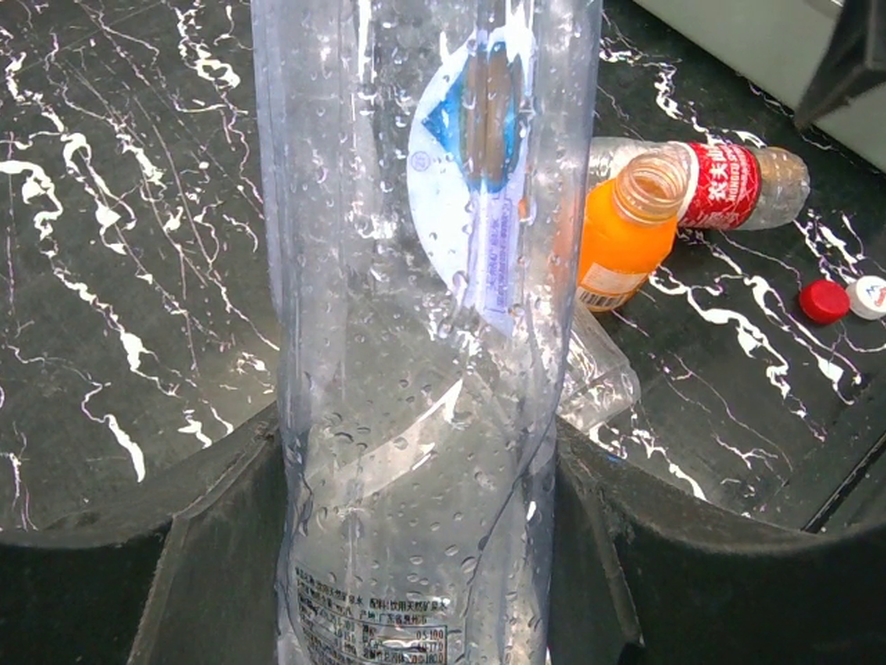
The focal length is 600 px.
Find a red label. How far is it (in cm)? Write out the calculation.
Pixel: (724, 200)
Opposite edges: (717, 229), (726, 145)
Size in pixels = sqrt((726 - 717)^2 + (229 - 145)^2) = 84 px
Actual size ≈ 5.9 cm
Distance from the camera = focal length * actual size / size in pixels = 600 * 5.9 / 84 = 42.1 cm
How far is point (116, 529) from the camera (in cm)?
6.8
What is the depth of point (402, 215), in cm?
9.5
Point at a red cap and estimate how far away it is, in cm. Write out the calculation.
Pixel: (823, 297)
Opposite edges: (805, 311), (845, 291)
Size in pixels = sqrt((845 - 805)^2 + (311 - 291)^2) = 45 px
Actual size ≈ 3.4 cm
Distance from the camera = focal length * actual size / size in pixels = 600 * 3.4 / 45 = 45.3 cm
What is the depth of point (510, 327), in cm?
10.4
